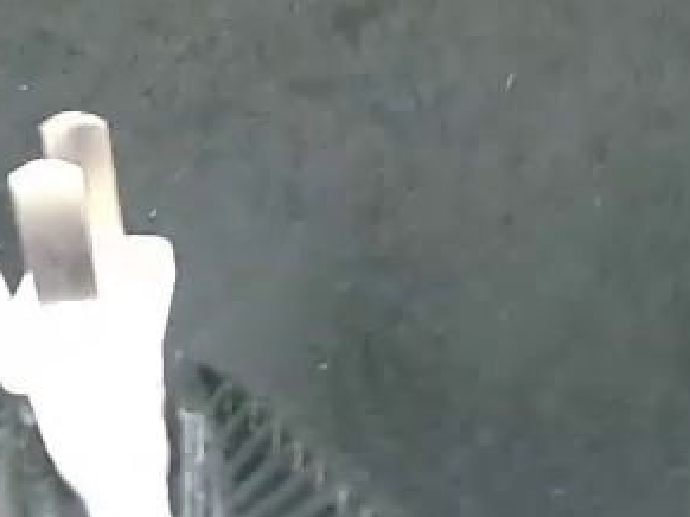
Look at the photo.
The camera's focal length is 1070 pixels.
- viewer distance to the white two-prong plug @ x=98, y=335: 0.111 meters.
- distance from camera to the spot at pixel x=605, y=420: 0.243 meters.
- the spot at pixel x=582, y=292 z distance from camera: 0.237 meters.
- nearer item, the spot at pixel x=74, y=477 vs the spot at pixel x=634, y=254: The spot at pixel x=74, y=477.
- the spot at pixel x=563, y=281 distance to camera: 0.235 meters.
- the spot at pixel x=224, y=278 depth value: 0.211 meters.
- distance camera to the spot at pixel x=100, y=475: 0.117 meters.
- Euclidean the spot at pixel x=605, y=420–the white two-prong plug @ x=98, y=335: 0.158 meters.
